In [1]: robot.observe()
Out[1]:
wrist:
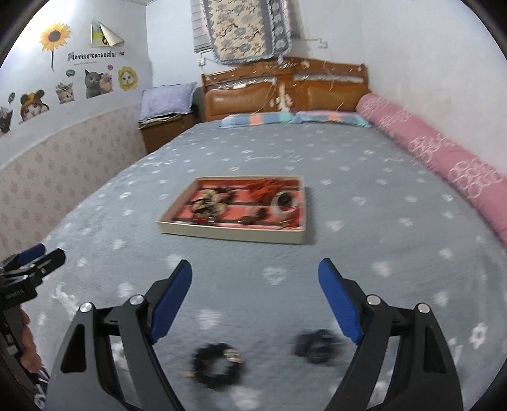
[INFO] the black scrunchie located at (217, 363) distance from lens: 0.190 metres
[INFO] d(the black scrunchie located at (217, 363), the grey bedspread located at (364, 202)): 0.481 metres
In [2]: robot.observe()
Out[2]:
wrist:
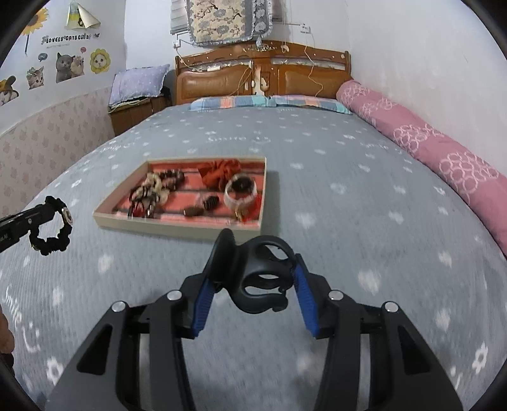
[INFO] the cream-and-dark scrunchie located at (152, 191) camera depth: 0.348 metres
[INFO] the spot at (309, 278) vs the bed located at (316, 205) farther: The bed located at (316, 205)
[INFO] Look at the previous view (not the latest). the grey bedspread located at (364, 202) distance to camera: 0.457 metres
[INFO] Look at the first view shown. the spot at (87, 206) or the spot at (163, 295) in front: The spot at (163, 295)
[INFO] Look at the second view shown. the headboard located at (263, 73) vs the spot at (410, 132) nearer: The spot at (410, 132)
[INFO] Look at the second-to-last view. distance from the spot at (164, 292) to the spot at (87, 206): 0.842 metres
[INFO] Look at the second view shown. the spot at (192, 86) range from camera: 1.580 metres
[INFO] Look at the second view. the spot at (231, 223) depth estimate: 0.314 metres
